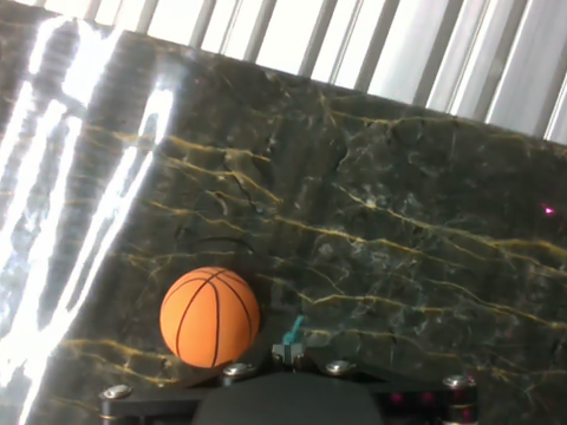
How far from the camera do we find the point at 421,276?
0.348m

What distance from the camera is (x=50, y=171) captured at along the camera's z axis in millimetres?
382

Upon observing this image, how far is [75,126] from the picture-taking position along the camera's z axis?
380mm

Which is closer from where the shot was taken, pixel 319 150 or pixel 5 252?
pixel 319 150

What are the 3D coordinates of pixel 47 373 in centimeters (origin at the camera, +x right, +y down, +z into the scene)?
(-16.4, 11.2, 37.9)

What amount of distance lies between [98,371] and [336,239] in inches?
7.38

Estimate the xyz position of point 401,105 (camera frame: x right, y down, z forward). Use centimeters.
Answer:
(7.8, -7.1, 35.2)

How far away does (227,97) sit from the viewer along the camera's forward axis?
1.204ft

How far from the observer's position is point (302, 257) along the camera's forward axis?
0.359 metres

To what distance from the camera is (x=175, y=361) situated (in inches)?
14.47

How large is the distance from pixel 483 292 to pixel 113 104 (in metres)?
0.281

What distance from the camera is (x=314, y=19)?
363 millimetres

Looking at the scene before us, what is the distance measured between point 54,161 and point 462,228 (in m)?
0.284

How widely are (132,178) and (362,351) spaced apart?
0.641ft

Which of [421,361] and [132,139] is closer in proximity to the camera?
[421,361]

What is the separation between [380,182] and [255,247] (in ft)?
0.312

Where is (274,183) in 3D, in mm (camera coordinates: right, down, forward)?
(-6, -20, 362)

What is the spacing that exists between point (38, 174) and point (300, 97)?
0.193 metres

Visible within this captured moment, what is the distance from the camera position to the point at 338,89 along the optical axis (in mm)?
357

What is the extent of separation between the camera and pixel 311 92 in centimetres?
36.0

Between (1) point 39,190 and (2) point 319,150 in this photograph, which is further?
(1) point 39,190
